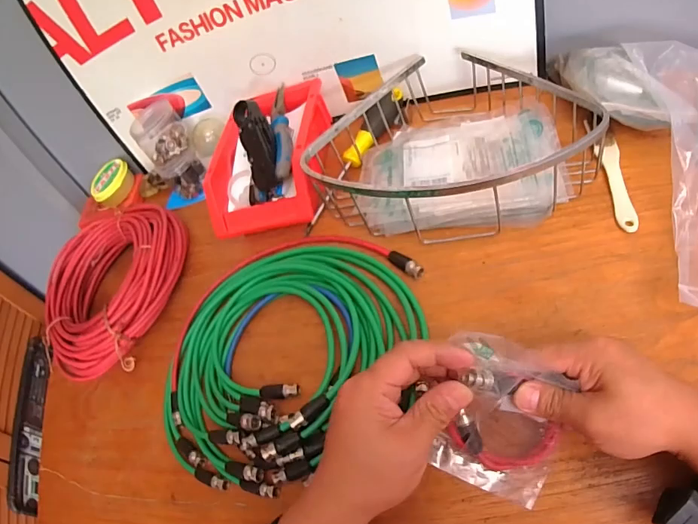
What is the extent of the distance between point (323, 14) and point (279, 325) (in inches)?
13.24

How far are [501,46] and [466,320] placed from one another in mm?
329

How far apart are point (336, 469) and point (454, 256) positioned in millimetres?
235

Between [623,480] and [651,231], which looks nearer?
[623,480]

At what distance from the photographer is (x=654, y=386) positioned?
0.227 meters

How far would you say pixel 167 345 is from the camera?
0.505 meters

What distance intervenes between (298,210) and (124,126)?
12.97 inches

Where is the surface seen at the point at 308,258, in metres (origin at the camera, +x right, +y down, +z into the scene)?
(-0.042, -0.004, 0.475)

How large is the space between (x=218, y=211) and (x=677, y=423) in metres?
0.476

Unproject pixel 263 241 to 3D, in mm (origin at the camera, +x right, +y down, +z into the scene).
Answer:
(-102, -25, 543)

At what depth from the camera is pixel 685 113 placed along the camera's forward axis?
354mm

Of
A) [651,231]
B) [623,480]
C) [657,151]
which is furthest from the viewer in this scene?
[657,151]

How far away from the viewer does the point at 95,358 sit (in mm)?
484

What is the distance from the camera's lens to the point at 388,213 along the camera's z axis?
1.466 ft

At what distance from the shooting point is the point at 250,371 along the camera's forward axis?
0.444m

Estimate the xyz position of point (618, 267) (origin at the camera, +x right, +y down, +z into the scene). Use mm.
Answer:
(239, 2, 364)

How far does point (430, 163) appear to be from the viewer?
0.465 meters

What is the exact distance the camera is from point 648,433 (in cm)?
21.8

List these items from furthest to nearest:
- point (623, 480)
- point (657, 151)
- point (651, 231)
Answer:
point (657, 151) → point (651, 231) → point (623, 480)

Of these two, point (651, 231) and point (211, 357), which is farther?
point (211, 357)

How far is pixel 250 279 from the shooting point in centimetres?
48.5

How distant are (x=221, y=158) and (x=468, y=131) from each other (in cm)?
28.2

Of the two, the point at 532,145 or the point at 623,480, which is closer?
the point at 623,480
